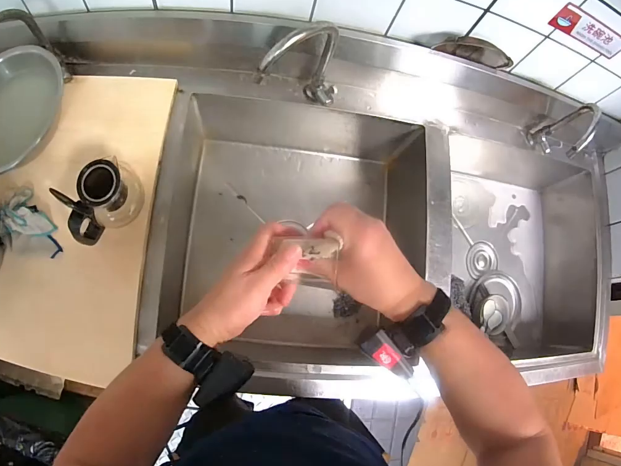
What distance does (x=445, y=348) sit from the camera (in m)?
0.350

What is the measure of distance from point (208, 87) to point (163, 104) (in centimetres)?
10.3

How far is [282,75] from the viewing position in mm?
733

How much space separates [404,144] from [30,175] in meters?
0.835

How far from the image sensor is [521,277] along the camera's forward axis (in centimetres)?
99.7

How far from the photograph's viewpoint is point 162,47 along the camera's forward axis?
27.43 inches

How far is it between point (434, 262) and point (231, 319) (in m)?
0.478

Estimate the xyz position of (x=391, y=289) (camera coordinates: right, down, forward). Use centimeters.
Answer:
(8.2, 5.7, 37.3)

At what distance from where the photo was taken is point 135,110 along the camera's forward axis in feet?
2.114

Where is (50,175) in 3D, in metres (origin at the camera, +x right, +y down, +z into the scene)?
(-0.500, -0.108, 0.602)

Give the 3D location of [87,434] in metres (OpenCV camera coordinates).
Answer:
(-0.223, 0.208, 0.296)

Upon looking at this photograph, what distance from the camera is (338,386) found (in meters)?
1.455

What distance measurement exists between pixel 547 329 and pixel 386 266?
90.6 centimetres

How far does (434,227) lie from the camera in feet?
2.397

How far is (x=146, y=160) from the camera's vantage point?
0.631 m

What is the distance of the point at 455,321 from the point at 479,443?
14.3 cm

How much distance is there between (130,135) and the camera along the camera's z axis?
63.4 centimetres
